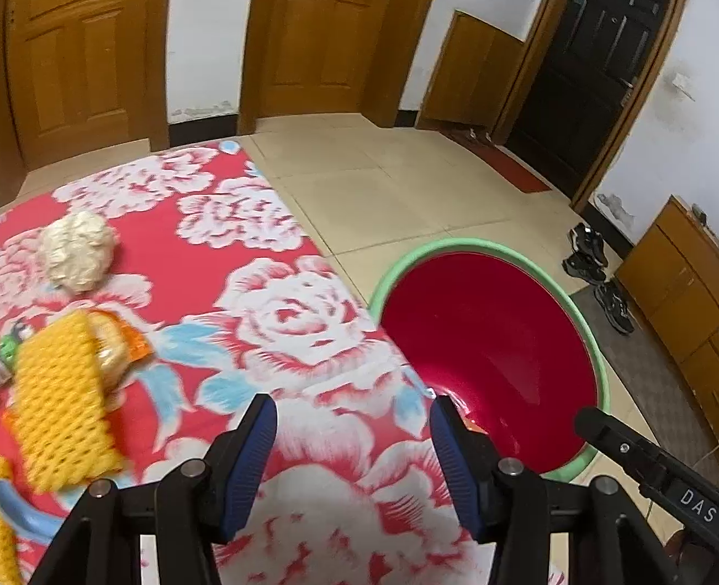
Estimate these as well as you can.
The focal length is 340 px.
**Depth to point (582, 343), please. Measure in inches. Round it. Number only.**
12

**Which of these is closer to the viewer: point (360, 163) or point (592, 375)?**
point (592, 375)

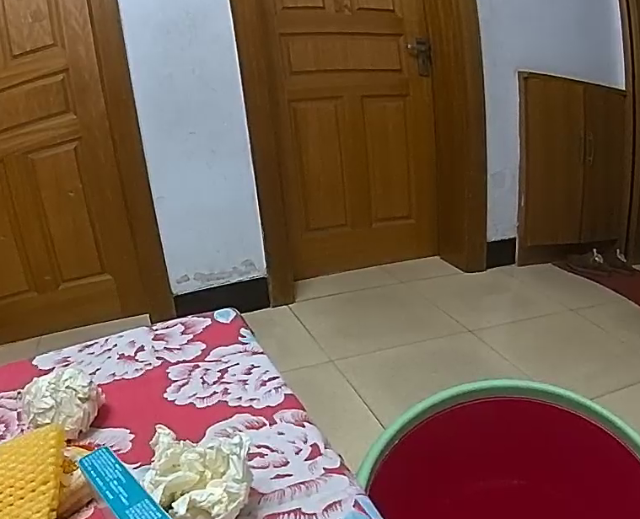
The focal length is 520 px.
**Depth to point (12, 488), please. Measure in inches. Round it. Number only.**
9

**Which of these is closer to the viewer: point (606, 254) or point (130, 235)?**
point (130, 235)

